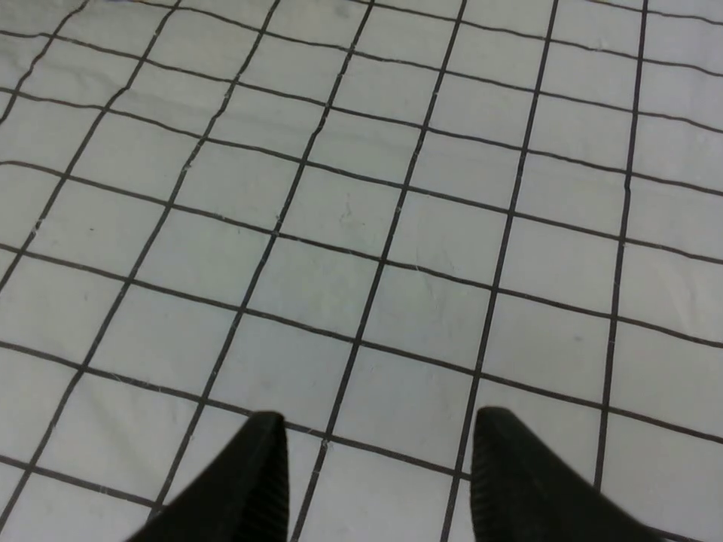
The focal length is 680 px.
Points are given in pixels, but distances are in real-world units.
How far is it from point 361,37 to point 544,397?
21.3cm

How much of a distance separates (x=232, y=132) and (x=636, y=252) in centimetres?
19.3

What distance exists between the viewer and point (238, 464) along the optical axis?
95 mm

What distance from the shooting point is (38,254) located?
287 millimetres

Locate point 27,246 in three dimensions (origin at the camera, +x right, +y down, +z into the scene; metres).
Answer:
(-0.141, -0.010, 0.289)

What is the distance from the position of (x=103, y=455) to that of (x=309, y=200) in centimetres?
13.6

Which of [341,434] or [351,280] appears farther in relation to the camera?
[351,280]

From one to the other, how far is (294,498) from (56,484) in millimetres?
84

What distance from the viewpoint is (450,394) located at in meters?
0.263

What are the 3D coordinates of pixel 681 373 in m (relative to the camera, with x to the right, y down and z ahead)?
(0.127, 0.041, 0.272)

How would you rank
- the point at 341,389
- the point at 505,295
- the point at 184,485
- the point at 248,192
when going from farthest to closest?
the point at 248,192 → the point at 505,295 → the point at 341,389 → the point at 184,485

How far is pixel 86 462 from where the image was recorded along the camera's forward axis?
9.61 inches

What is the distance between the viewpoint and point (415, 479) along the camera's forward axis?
0.806 ft

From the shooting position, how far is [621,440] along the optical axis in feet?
0.841

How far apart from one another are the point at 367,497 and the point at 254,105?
196mm

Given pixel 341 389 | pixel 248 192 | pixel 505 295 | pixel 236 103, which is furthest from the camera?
pixel 236 103

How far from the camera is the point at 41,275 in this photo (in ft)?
0.925

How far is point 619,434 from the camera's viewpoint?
25.7cm

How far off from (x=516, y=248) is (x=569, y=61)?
126 mm

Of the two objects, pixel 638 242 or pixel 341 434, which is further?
pixel 638 242

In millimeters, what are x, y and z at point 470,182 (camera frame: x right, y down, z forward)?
(51, -41, 318)

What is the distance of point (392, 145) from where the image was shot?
12.91 inches

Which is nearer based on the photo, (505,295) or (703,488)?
(703,488)
